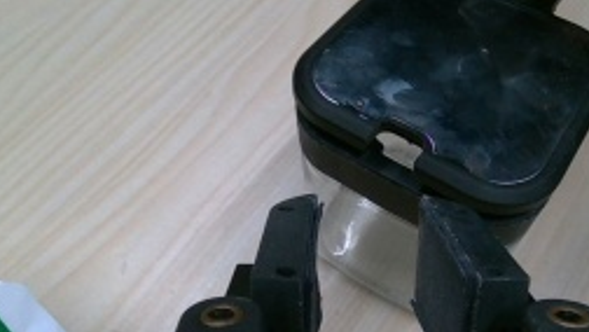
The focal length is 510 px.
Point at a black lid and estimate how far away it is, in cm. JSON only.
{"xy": [452, 66], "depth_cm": 13.3}
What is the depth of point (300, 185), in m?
0.226
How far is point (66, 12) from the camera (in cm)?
27.7
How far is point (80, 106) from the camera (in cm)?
24.7
